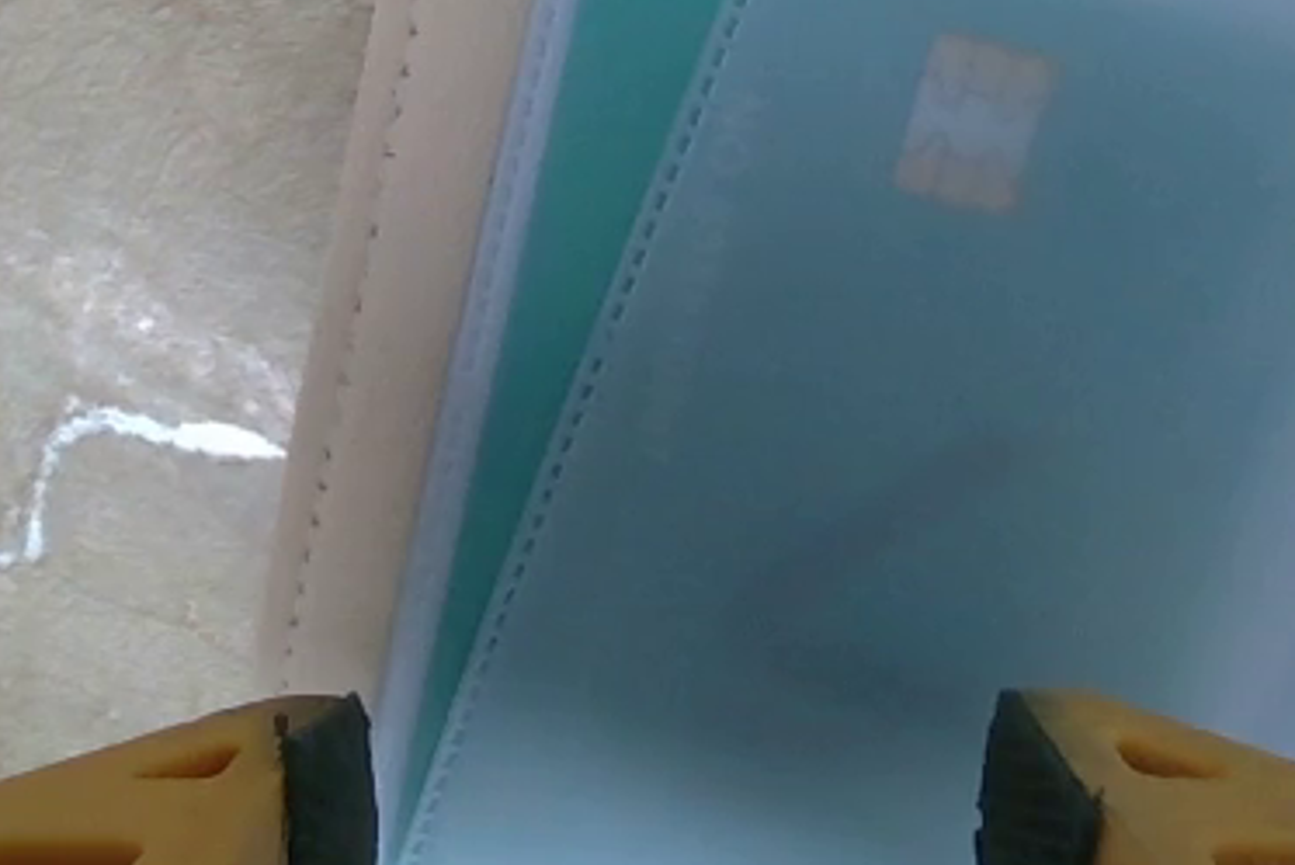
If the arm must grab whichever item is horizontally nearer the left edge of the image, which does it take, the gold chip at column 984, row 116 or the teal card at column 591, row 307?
The teal card

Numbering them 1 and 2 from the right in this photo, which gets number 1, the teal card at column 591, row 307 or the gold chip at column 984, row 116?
The gold chip

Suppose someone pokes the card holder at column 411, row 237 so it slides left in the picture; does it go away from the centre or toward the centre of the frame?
Away from the centre

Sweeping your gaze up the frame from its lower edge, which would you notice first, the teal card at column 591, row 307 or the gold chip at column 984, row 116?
The teal card

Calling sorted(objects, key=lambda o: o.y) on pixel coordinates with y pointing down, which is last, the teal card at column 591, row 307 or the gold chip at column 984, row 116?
The teal card

